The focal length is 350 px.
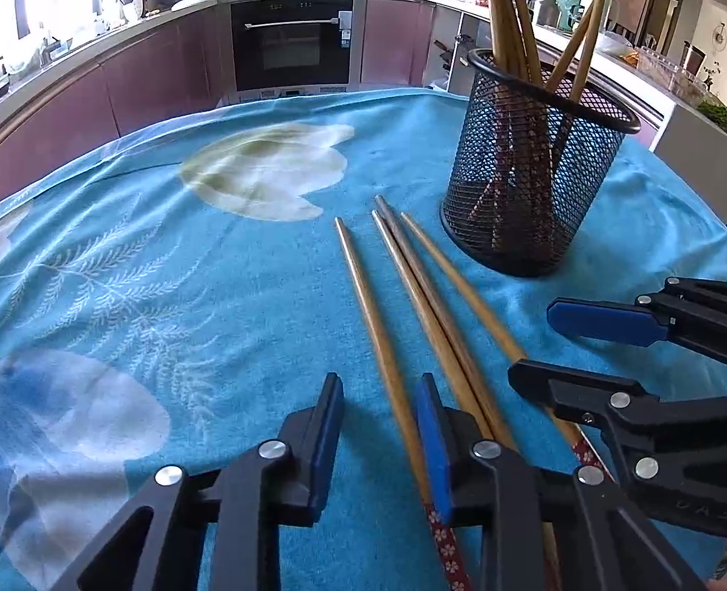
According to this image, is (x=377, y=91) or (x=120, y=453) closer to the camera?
(x=120, y=453)

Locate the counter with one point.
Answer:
(80, 54)

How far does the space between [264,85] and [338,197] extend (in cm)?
226.8

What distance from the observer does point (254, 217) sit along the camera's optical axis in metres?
0.19

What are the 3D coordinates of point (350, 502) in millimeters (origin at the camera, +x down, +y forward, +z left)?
(70, 104, 5)

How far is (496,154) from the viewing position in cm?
13.7

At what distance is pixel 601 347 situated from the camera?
14.4cm

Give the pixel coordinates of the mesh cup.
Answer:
[532, 186]

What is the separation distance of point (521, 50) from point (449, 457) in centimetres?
19.0

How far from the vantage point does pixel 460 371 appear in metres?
0.13

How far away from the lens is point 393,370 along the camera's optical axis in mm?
135

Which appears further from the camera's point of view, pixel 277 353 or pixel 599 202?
pixel 599 202

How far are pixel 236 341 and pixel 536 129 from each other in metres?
0.15

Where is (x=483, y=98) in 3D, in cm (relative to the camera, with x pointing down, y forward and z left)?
(-8.6, 12.7, -5.1)

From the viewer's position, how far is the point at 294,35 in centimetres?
167.6

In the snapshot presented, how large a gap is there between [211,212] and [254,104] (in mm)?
141

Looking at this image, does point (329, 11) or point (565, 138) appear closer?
point (565, 138)

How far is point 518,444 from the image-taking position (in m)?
0.12

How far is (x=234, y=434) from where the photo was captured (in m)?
0.12
